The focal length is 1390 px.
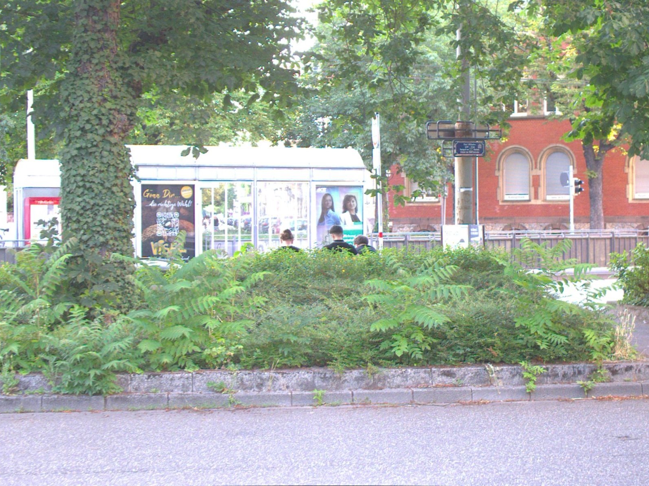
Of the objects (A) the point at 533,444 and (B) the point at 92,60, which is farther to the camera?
(B) the point at 92,60

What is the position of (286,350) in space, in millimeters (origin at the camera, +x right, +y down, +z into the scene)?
(-320, 917, 11925)

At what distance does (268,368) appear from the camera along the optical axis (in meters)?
11.9

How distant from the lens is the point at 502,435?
971 cm

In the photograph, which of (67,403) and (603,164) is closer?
(67,403)

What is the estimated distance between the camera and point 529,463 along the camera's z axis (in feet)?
27.9

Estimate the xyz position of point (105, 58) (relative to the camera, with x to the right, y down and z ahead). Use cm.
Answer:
(-215, -180, 1362)

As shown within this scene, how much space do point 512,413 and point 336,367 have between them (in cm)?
183

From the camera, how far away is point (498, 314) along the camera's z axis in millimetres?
12513

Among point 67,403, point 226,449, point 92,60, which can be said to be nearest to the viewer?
point 226,449

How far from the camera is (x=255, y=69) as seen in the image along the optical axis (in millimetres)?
14764

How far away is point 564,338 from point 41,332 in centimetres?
447

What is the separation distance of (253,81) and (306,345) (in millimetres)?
4801

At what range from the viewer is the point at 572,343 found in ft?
39.5

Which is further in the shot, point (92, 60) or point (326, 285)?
point (326, 285)

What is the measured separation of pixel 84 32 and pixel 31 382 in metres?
3.92

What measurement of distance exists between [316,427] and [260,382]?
1.36m

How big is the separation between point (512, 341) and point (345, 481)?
438 cm

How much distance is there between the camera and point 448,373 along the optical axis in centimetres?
1173

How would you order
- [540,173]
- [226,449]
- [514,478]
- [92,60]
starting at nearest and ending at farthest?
[514,478] → [226,449] → [92,60] → [540,173]

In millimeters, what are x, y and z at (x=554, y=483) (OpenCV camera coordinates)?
(1288, 1342, 7802)

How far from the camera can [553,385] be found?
11910 mm

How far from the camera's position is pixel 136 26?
15.2 m
